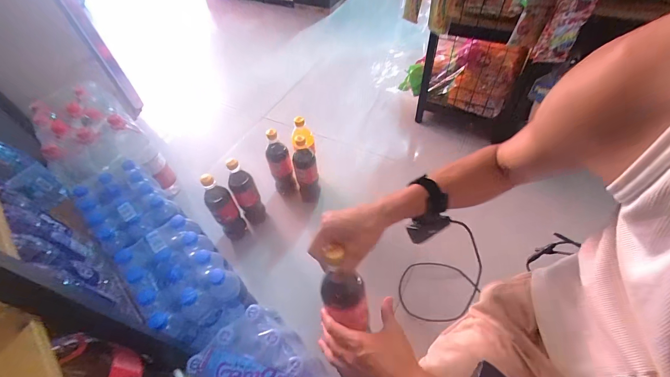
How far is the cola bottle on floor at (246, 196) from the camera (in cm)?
87.1
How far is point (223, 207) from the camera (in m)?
0.826
